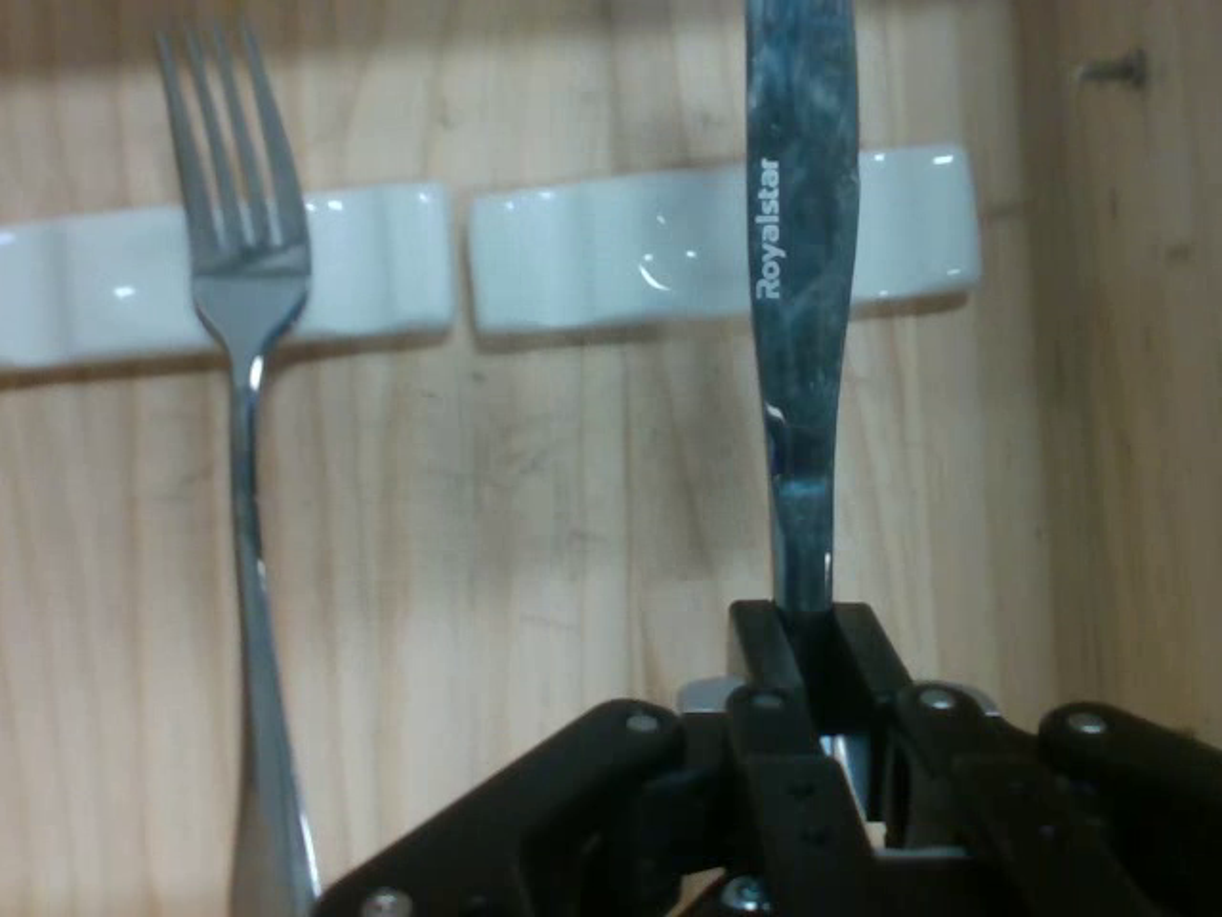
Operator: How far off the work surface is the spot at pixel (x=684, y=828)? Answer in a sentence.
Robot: Measured up from the work surface, the spot at pixel (x=684, y=828) is at 138mm.
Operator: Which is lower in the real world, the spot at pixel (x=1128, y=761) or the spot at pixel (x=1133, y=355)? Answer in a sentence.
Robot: Of the spot at pixel (x=1128, y=761) and the spot at pixel (x=1133, y=355), the spot at pixel (x=1133, y=355) is lower.
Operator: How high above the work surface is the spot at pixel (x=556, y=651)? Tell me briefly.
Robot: The spot at pixel (x=556, y=651) is 0mm above the work surface.
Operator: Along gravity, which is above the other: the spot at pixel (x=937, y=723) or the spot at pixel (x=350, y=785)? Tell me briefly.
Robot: The one that's higher is the spot at pixel (x=937, y=723).
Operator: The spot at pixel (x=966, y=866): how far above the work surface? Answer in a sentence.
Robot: Relative to the work surface, the height of the spot at pixel (x=966, y=866) is 163mm.
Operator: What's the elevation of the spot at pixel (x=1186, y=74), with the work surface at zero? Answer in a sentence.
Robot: Relative to the work surface, the height of the spot at pixel (x=1186, y=74) is 60mm.
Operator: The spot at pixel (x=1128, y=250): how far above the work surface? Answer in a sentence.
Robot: Measured up from the work surface, the spot at pixel (x=1128, y=250) is at 32mm.
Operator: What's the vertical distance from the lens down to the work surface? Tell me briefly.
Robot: The camera is 272mm above the work surface.
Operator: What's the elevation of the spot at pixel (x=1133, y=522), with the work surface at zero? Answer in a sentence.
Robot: Measured up from the work surface, the spot at pixel (x=1133, y=522) is at 25mm.
